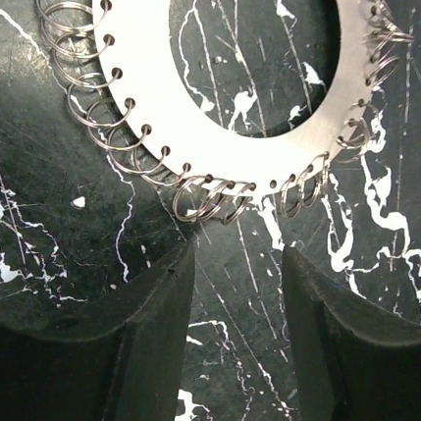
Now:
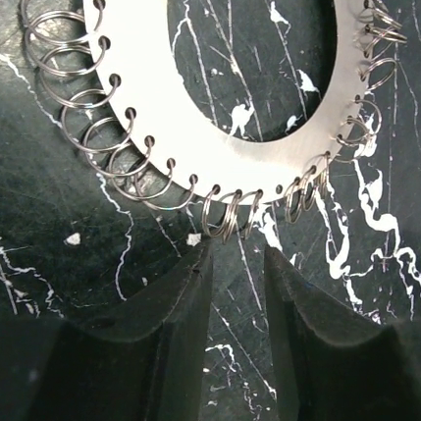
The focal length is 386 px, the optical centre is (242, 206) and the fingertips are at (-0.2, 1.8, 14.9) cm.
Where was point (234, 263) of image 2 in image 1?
[231, 242]
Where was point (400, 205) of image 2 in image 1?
[411, 205]
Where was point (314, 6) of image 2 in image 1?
[321, 3]
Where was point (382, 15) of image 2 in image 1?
[386, 22]
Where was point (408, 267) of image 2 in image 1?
[419, 270]
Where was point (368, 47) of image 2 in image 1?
[374, 51]
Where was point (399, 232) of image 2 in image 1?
[409, 232]
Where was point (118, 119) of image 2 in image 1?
[117, 106]
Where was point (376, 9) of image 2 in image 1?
[381, 17]
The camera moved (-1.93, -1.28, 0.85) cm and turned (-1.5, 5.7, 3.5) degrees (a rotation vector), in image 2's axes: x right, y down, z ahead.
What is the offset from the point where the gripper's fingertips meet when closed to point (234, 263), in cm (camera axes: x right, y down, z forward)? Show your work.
In image 1: (231, 242)
Lens distortion: small
Without the rotation = (231, 242) rotated by (1.5, -5.7, -3.5) degrees = (194, 234)
Parallax in x = 194 − 234 = -40 px
Pixels from centre = 194 − 242 = -48 px
Depth = (focal length × move right − pixels from centre × move ahead) / parallax = (386 × (-1.93) − (-48) × 0.85) / (-40) = (-744.98 − (-40.8)) / (-40) = -704.18 / (-40) = 17.6 cm
Right of the camera = (x − centre x) × depth / focal length = (234 − 242) × 17.6 / 386 = -0.4 cm
Down from the camera = (y − centre y) × depth / focal length = (263 − 206) × 17.6 / 386 = 2.6 cm
From the fingertips = (right, down, depth) − fingertips = (-0.4, 2.6, 17.6) − (-0.2, 1.8, 14.9) = (-0.2, 0.8, 2.7) cm
Between the fingers? no
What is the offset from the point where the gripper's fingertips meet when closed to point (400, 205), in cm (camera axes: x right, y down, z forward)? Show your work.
In image 1: (411, 205)
Lens distortion: small
Without the rotation = (411, 205) rotated by (1.5, -5.7, -3.5) degrees = (366, 186)
Parallax in x = 366 − 400 = -34 px
Pixels from centre = 366 − 242 = 124 px
Depth = (focal length × move right − pixels from centre × move ahead) / parallax = (386 × (-1.93) − 124 × 0.85) / (-34) = (-744.98 − 105.4) / (-34) = -850.38 / (-34) = 25.0 cm
Right of the camera ≈ 10.4 cm
Down from the camera ≈ 0.0 cm
From the fingertips = (right, down, depth) − fingertips = (10.4, 0.0, 25.0) − (-0.2, 1.8, 14.9) = (10.6, -1.8, 10.1) cm
Between the fingers? no
